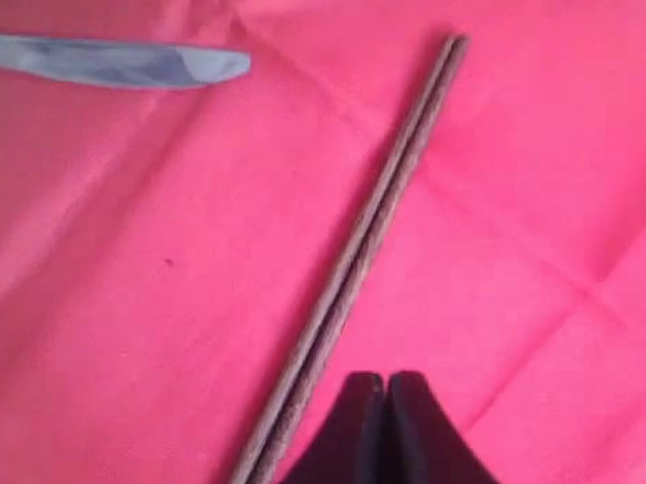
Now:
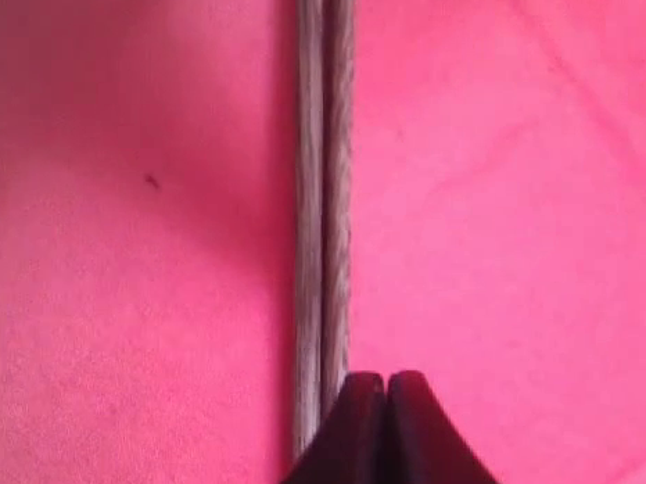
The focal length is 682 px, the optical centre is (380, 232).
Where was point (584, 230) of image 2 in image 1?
[435, 250]
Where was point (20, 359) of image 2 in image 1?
[110, 387]
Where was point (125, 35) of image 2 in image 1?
[151, 188]
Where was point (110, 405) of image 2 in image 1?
[163, 409]
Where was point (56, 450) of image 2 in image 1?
[135, 442]
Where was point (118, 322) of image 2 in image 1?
[163, 355]
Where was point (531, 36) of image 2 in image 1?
[376, 141]
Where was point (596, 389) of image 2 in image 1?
[467, 354]
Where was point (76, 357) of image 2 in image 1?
[142, 380]
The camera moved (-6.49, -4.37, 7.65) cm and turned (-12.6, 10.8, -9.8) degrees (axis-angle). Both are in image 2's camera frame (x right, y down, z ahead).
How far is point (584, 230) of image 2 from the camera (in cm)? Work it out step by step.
Match in image 1: (435, 250)
Lens distortion: small
With the camera's turn undone = (435, 250) rotated by (12.6, -10.8, 9.8) degrees = (315, 97)
Disparity in x = 315 - 584 = -269 px
Pixels from centre = 315 - 380 = -65 px
Depth = (focal length × move right - pixels from centre × move ahead) / disparity = (682 × (-6.49) - (-65) × 7.65) / (-269) = (-4426.18 - (-497.25)) / (-269) = -3928.93 / (-269) = 14.6 cm
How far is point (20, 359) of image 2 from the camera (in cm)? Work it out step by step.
Match in image 1: (110, 387)
Lens distortion: small
With the camera's turn undone = (110, 387) rotated by (12.6, -10.8, 9.8) degrees = (-58, 179)
Disparity in y = 179 - 359 = -180 px
Pixels from centre = 179 - 232 = -53 px
Depth = (focal length × move down - pixels from centre × move ahead) / disparity = (682 × (-4.37) - (-53) × 7.65) / (-180) = (-2980.34 - (-405.45)) / (-180) = -2574.89 / (-180) = 14.3 cm
